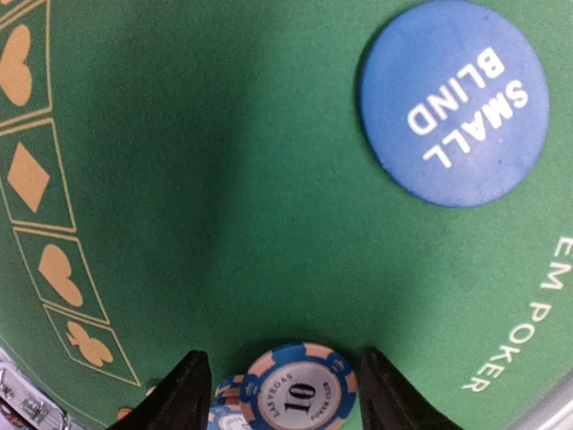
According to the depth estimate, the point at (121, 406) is 150 mm from the camera.
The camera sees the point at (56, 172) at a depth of 89 mm.
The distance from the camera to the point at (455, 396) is 94 mm.
